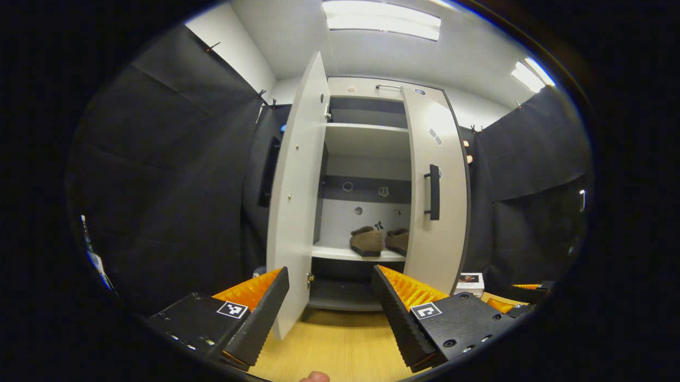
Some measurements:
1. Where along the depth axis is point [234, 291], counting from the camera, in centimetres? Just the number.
8.2
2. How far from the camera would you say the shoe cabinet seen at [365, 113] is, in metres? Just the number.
0.658
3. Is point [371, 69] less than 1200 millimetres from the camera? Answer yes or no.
No
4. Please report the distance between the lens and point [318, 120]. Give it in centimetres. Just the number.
40.3
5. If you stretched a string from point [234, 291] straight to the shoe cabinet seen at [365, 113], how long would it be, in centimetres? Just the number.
75.4
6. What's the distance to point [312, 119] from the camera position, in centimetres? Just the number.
35.2
